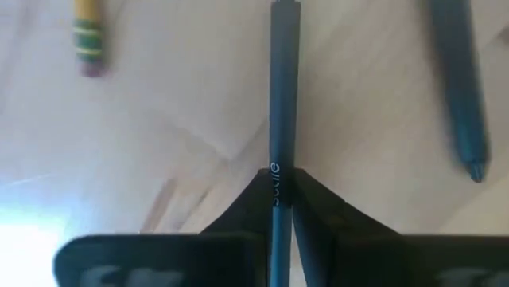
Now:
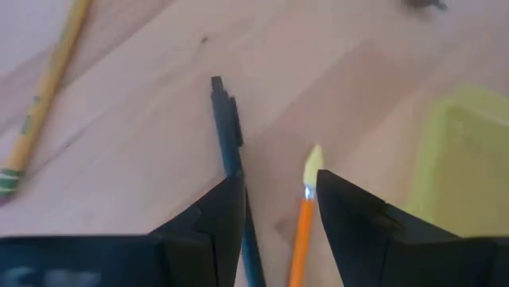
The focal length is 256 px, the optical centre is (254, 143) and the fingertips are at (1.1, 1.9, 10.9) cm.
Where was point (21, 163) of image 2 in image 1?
[93, 10]
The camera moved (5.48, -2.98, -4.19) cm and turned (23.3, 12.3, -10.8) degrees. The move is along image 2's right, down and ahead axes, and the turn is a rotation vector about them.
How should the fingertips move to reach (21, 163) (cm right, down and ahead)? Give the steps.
Same point in image 1: (93, 10)
Lens distortion: small
Corrected for the turn = (93, 10) rotated by (-23.3, -12.3, 10.8) degrees = (56, 82)
Disparity in y = 82 − 163 = -81 px
Pixels from centre = 82 − 143 = -61 px
Depth = (focal length × move down − pixels from centre × move ahead) / disparity = (256 × (-2.98) − (-61) × (-4.19)) / (-81) = (-762.88 − 255.59) / (-81) = -1018.47 / (-81) = 12.6 cm
Right of the camera = (x − centre x) × depth / focal length = (21 − 254) × 12.6 / 256 = -11.5 cm
Down from the camera = (y − centre y) × depth / focal length = (163 − 143) × 12.6 / 256 = 1.0 cm
From the fingertips = (right, down, depth) − fingertips = (-11.5, 1.0, 12.6) − (1.1, 1.9, 10.9) = (-12.6, -0.9, 1.7) cm
Between the fingers? no
